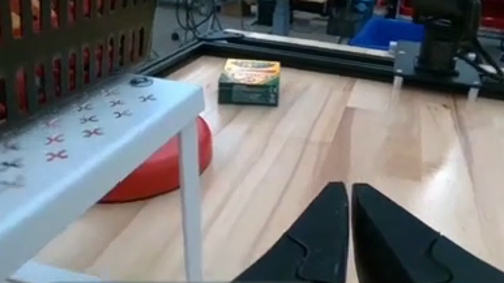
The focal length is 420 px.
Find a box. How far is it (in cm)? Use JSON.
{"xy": [248, 81], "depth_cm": 51.2}
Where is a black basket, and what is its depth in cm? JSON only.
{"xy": [25, 1], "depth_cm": 11.3}
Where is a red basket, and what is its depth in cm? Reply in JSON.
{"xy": [500, 9], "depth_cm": 359.4}
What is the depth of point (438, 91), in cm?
61.5
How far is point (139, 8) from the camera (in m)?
0.168
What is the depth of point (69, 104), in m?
0.150
